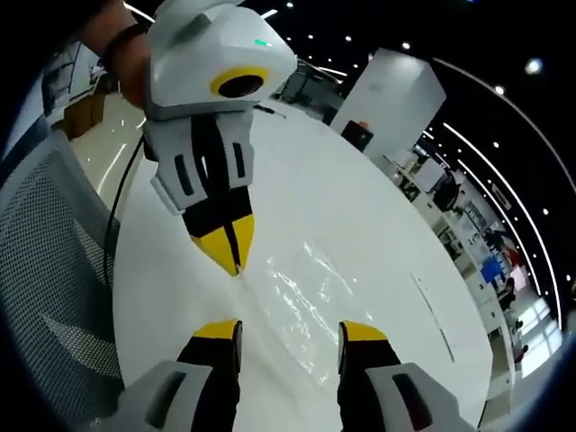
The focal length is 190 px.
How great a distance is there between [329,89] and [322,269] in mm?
4054

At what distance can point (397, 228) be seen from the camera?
58.8cm

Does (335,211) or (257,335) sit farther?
(335,211)

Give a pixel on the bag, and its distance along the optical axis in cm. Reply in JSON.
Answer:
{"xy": [301, 292], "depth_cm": 24.9}

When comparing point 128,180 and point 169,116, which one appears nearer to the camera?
point 169,116

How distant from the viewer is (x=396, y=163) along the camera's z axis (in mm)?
1731

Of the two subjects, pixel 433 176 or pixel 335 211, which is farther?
pixel 433 176

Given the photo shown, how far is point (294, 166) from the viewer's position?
0.512 metres

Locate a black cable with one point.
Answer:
[112, 217]

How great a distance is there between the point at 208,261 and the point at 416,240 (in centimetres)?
71.1

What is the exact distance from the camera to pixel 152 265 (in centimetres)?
17.6

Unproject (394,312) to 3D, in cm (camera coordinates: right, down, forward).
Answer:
(20.5, 16.5, 30.0)

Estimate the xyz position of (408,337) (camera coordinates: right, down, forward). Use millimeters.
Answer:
(231, 214, 268)

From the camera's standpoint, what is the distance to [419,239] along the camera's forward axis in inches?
25.30

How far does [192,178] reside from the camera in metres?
0.108

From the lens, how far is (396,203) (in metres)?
0.793

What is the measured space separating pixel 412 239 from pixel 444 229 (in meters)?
2.719

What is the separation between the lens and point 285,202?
1.222ft

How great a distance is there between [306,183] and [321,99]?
148.78 inches
